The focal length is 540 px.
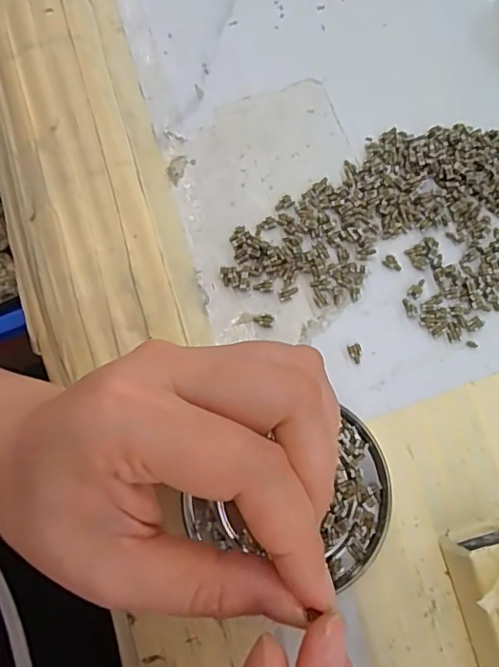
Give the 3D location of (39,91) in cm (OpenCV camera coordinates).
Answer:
(-9.6, -11.2, 26.2)

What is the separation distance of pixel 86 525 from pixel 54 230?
5.53 inches

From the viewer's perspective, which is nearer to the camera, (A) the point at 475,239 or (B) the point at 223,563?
(B) the point at 223,563

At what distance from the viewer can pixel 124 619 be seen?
8.26 inches

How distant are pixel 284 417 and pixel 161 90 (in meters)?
0.196

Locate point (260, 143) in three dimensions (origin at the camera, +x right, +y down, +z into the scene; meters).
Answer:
(0.007, -0.090, 0.260)

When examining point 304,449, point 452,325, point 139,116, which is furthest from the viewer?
point 139,116

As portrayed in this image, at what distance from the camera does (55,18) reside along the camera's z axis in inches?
10.68

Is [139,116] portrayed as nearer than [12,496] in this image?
No

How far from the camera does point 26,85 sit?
0.264m

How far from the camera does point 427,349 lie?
0.232 meters

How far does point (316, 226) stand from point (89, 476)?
150 mm

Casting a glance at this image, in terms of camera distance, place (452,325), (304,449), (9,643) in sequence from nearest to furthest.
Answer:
(304,449)
(452,325)
(9,643)

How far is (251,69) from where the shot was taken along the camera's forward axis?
0.271m

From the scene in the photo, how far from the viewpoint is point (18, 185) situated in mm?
255

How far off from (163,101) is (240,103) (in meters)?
0.037

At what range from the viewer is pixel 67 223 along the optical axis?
0.805 ft

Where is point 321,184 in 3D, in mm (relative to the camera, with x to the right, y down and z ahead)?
(34, -68, 250)

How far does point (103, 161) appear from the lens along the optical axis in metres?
0.251

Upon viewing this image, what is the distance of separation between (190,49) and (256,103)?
1.76 inches

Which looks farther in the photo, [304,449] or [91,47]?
[91,47]

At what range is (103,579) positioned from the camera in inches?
6.03

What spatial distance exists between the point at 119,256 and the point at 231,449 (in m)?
0.130
